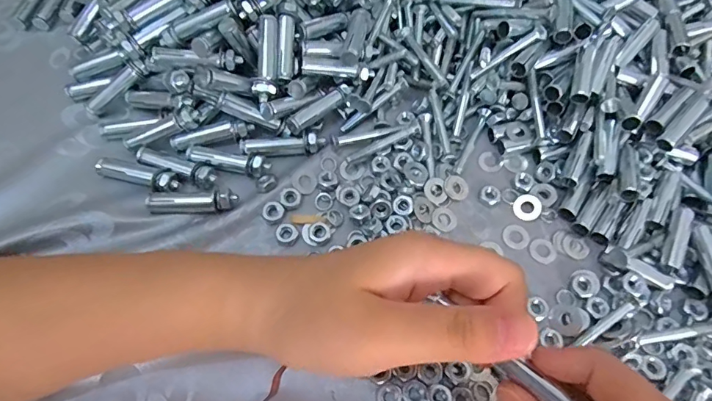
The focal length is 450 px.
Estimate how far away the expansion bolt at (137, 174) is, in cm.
28.6
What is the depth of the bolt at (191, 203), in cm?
28.0
